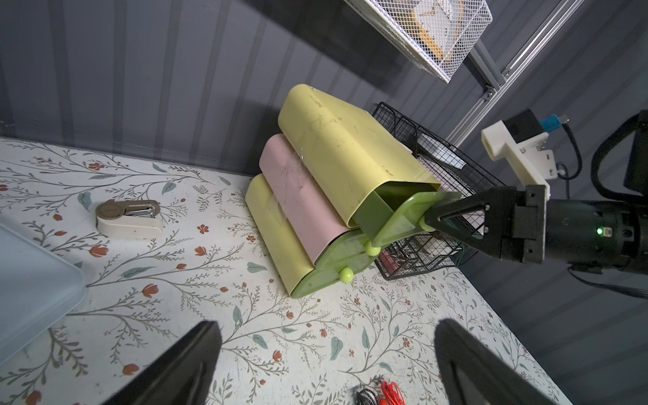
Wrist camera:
From the wrist camera's point of view, how high or low is the box near (344, 146) relative to the gripper's aim? (Unit: inches) Just the number. Positive means down.
-0.9
left/right distance from the fingertips to the top drawer near (399, 217)
(Unit: inches) Just the number. Count left as positive.
-3.0
What is the projected distance from the fingertips to the top drawer near (399, 217) along the approach direction? (Unit: inches) Just the number.
5.3
Can you see if the box near (344, 146) is left of the fingertips?
No
